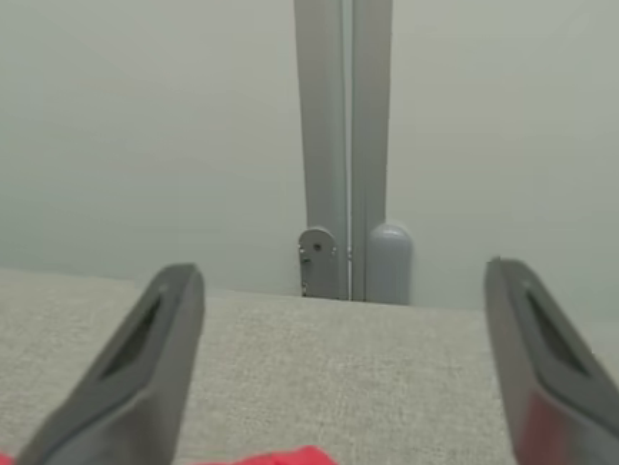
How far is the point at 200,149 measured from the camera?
0.63 m

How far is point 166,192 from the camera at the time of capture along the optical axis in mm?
659

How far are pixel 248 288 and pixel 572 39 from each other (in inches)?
14.65

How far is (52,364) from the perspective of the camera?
1.044 feet

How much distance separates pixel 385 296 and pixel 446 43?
250mm

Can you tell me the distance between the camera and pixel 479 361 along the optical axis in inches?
12.58

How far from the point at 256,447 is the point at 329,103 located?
0.37 m

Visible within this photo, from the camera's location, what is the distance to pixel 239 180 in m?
0.64

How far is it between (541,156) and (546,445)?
1.725 feet

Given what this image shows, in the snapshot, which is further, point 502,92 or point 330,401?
point 502,92

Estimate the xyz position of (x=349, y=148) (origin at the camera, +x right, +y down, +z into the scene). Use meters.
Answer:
(0.035, -0.073, 0.608)

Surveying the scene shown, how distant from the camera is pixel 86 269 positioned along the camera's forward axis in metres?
0.73

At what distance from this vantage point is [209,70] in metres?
0.59

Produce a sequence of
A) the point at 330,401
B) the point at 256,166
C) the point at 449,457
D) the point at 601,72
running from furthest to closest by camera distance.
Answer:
the point at 256,166 → the point at 601,72 → the point at 330,401 → the point at 449,457

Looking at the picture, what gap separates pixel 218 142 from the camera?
62.1 cm

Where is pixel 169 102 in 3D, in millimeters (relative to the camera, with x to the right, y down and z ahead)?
(-120, -112, 608)

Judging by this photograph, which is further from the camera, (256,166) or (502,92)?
(256,166)

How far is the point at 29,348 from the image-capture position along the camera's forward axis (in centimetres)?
33.1

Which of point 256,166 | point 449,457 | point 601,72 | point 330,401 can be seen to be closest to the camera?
point 449,457

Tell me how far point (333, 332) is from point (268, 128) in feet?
0.98

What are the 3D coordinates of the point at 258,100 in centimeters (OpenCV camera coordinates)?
(-4.3, -11.1, 59.3)

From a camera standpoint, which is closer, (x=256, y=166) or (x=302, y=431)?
(x=302, y=431)
